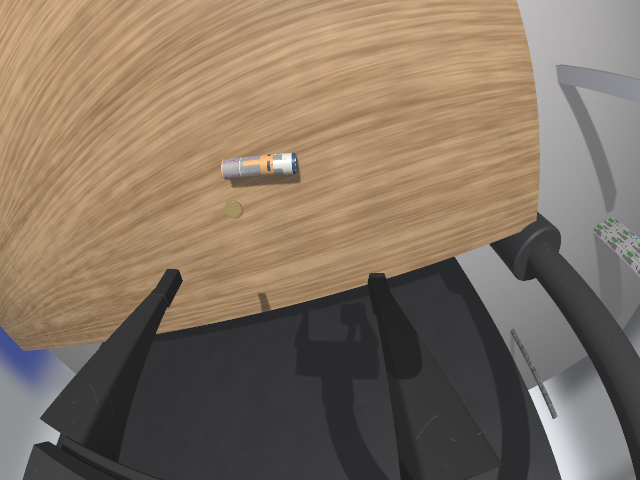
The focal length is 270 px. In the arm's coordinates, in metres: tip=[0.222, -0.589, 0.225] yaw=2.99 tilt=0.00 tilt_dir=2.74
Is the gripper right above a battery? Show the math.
Battery: pixel (259, 166)
Going straight down, the gripper lands at: (288, 187)
Error right in the picture ≈ -0.022 m
Error up in the picture ≈ 0.026 m
Picture right, in the arm's axes = (cos(yaw), sin(yaw)) = (cos(2.99), sin(2.99)) = (-0.989, 0.151)
Picture up, in the arm's axes = (-sin(yaw), cos(yaw)) = (-0.151, -0.989)
Move = error right × picture right + error up × picture up = -0.022 × (-0.989, 0.151) + 0.026 × (-0.151, -0.989) = (0.018, -0.029) m
Goal = tip + move = (0.222, -0.589) + (0.018, -0.029) = (0.240, -0.618) m
Length of the move = √(0.018² + (-0.029)²) = 0.034 m
Lined up (within 0.02 m)? 0.034 ≥ 0.02, so no
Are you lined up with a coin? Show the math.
Coin: pixel (233, 208)
Going straight down, the gripper lands at: (288, 187)
Error right in the picture ≈ -0.056 m
Error up in the picture ≈ -0.021 m
Picture right, in the arm's axes = (cos(yaw), sin(yaw)) = (cos(2.99), sin(2.99)) = (-0.989, 0.151)
Picture up, in the arm's axes = (-sin(yaw), cos(yaw)) = (-0.151, -0.989)
Move = error right × picture right + error up × picture up = -0.056 × (-0.989, 0.151) + (-0.021) × (-0.151, -0.989) = (0.059, 0.012) m
Goal = tip + move = (0.222, -0.589) + (0.059, 0.012) = (0.281, -0.577) m
Length of the move = √(0.059² + 0.012²) = 0.060 m
Lined up (within 0.02 m)? 0.060 ≥ 0.02, so no
